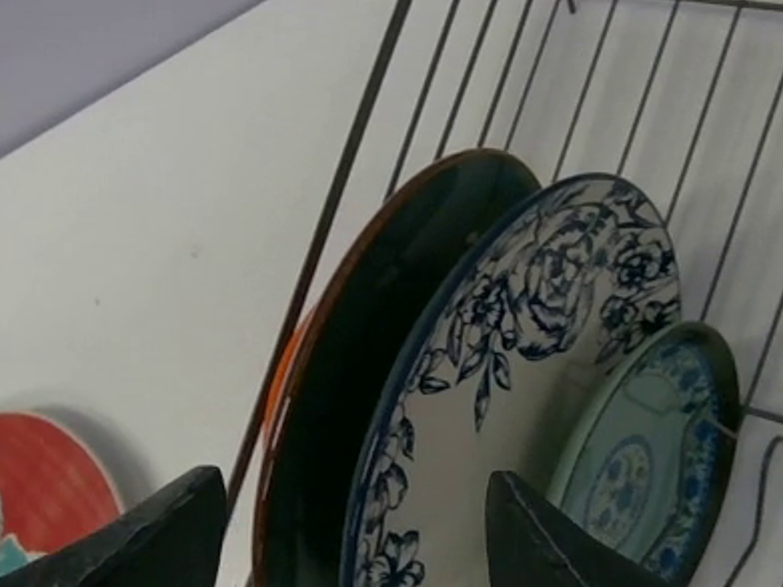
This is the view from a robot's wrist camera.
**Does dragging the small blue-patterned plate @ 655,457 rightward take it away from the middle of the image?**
yes

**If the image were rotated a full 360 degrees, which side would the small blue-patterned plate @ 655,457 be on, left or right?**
right

